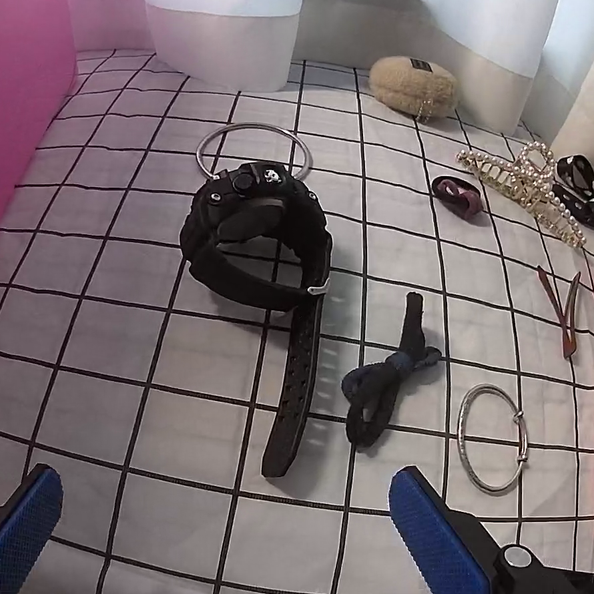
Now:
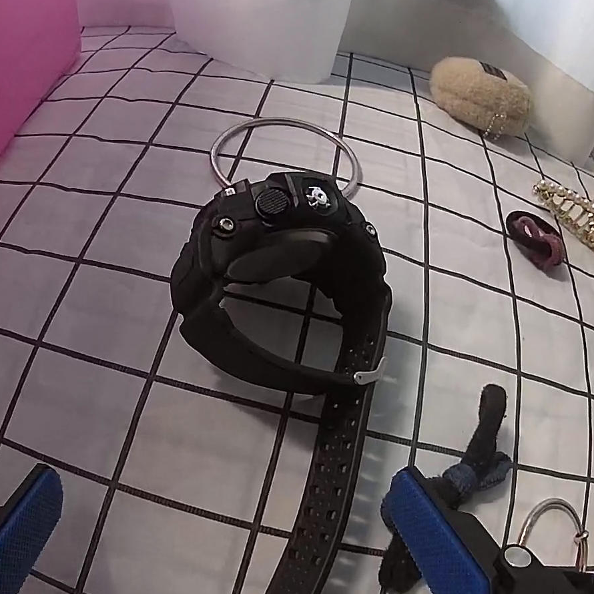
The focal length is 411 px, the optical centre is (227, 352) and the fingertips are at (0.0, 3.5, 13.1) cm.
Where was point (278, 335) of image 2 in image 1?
[258, 271]
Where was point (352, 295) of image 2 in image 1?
[304, 242]
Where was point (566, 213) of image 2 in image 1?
[487, 174]
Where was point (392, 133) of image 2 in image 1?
[337, 126]
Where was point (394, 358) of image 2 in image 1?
[341, 286]
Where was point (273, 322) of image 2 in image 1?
[253, 265]
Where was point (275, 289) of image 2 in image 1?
[252, 246]
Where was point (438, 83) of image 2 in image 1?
[375, 81]
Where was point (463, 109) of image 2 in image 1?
[396, 100]
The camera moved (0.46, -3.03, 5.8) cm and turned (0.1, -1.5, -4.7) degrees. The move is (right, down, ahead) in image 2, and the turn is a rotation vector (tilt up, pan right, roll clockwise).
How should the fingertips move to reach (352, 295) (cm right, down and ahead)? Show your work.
Same point in image 1: (304, 242)
Lens distortion: small
Without the rotation = (304, 242) rotated by (-0.1, 1.5, 4.7) degrees = (324, 249)
Parallax in y = 249 - 295 = -46 px
Pixels from centre = 249 - 352 = -103 px
Depth = (focal length × move down - pixels from centre × move ahead) / parallax = (411 × (-3.03) - (-103) × 5.8) / (-46) = (-1245.33 - (-597.4)) / (-46) = -647.93 / (-46) = 14.1 cm
Right of the camera ≈ 4.5 cm
Down from the camera ≈ -2.0 cm
From the fingertips = (right, down, depth) - fingertips = (4.5, -2.0, 14.1) - (0.0, 3.5, 13.1) = (4.5, -5.5, 1.0) cm
Between the fingers? no
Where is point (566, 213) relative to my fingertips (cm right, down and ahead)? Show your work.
Same point in image 1: (487, 174)
Lens distortion: too large to triangulate
Depth ≈ 16.8 cm
Right of the camera ≈ 19.9 cm
Down from the camera ≈ -8.1 cm
From the fingertips = (right, down, depth) - fingertips = (19.9, -8.1, 16.8) - (0.0, 3.5, 13.1) = (19.9, -11.6, 3.7) cm
Between the fingers? no
